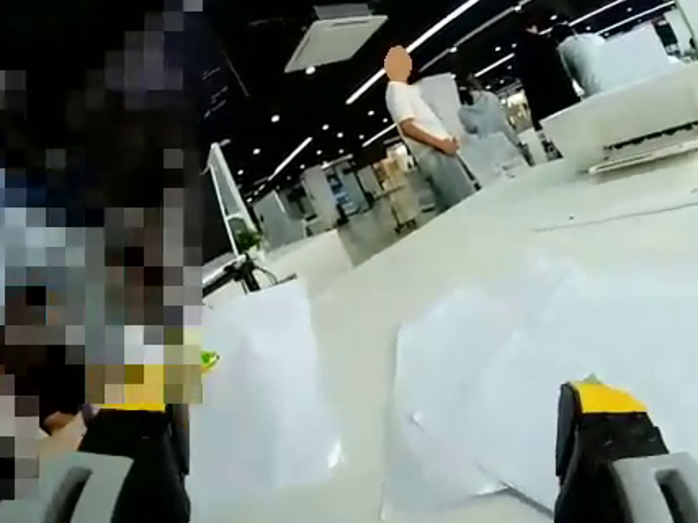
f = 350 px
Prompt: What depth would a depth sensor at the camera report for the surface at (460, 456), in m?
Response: roughly 0.174 meters

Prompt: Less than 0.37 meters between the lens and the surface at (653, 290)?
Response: yes

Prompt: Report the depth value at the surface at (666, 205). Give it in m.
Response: roughly 0.282 meters

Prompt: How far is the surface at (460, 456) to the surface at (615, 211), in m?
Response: roughly 0.386 meters

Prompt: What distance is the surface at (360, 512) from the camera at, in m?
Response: roughly 0.164 meters

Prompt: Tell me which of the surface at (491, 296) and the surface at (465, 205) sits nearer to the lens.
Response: the surface at (491, 296)

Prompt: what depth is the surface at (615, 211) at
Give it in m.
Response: roughly 0.356 meters

